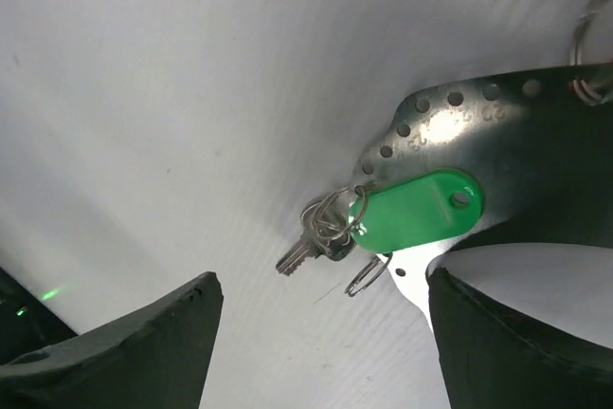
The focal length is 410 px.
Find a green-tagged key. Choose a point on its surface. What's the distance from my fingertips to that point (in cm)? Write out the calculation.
Where the fingertips would meet: at (324, 278), depth ~ 14.9 cm
Green-tagged key: at (423, 211), depth ~ 12.6 cm
Forward = object depth - fingertip depth = 12.6 - 14.9 = -2.3 cm
Right of the fingertips ~ 3.1 cm
Down from the fingertips ~ -2.3 cm
Distance = sqrt(forward**2 + right**2 + down**2) = sqrt((-2.3)**2 + 3.1**2 + (-2.3)**2) = 4.5 cm
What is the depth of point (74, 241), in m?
0.285
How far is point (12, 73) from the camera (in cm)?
21.6
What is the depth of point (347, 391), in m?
0.215
